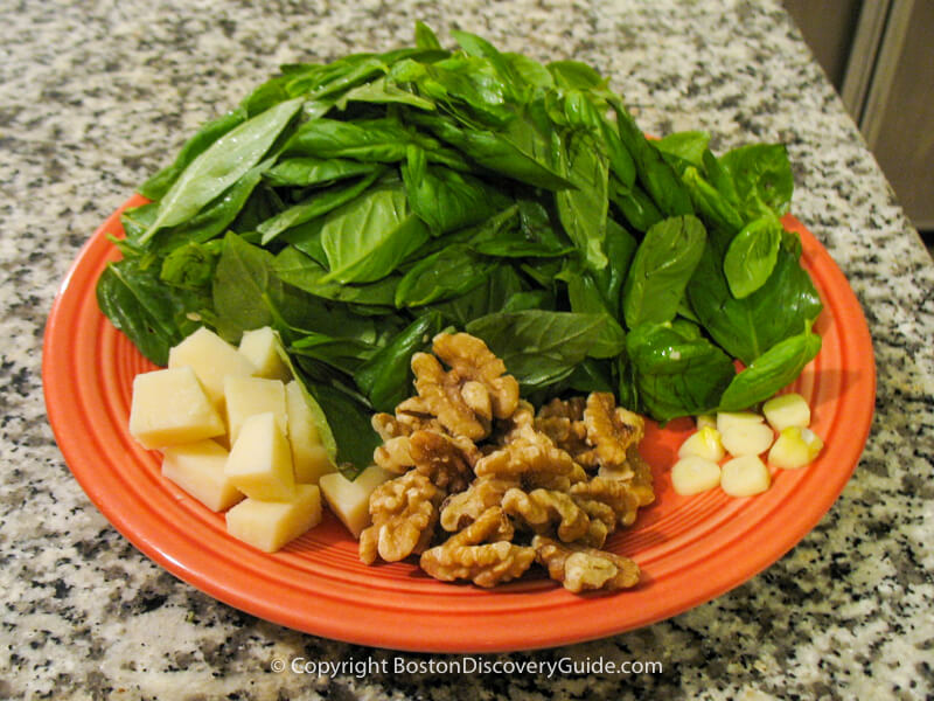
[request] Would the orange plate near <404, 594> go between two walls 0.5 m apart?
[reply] yes
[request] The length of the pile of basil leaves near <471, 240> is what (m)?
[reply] 0.241
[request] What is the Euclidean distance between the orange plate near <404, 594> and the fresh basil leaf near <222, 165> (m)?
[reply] 0.174
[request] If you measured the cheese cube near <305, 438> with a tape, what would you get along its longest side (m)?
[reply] 0.034
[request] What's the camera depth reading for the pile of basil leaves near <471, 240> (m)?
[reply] 0.474
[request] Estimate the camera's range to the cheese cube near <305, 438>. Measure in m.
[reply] 0.445
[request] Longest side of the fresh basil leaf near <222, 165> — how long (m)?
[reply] 0.076
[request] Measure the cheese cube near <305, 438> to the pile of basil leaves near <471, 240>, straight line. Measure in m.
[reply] 0.091
